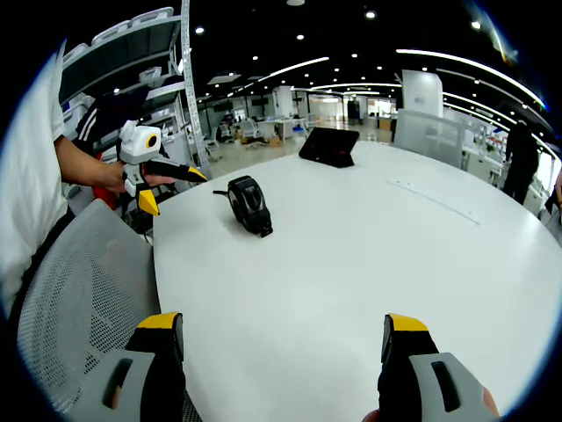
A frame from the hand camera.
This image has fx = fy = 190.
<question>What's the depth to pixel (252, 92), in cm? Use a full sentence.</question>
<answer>The camera is separated from pixel (252, 92) by 489.1 cm.</answer>
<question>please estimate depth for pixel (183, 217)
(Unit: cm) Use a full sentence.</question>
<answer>Pixel (183, 217) appears at a camera distance of 40.7 cm.</answer>
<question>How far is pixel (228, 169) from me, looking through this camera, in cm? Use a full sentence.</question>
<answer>In camera coordinates, pixel (228, 169) has a depth of 318.4 cm.</answer>
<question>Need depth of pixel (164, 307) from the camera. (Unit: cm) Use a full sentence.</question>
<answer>From the lens, pixel (164, 307) is about 19.4 cm away.</answer>
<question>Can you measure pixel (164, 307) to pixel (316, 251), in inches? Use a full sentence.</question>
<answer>The Euclidean distance from pixel (164, 307) to pixel (316, 251) measures 8.9 in.</answer>
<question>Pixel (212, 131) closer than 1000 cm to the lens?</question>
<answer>yes</answer>
